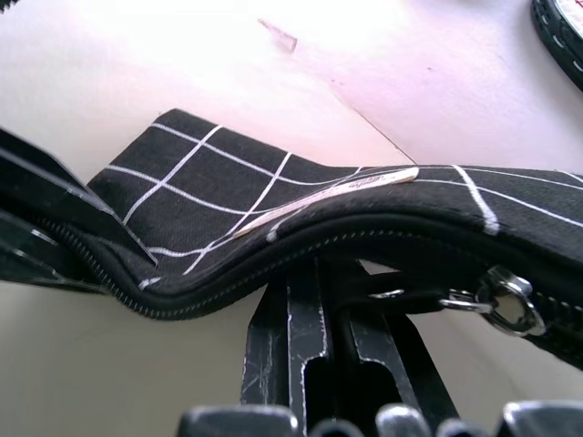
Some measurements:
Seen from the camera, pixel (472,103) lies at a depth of 22.3 centimetres.
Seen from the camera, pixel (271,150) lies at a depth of 16.1 centimetres.
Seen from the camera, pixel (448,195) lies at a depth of 6.5 centimetres.
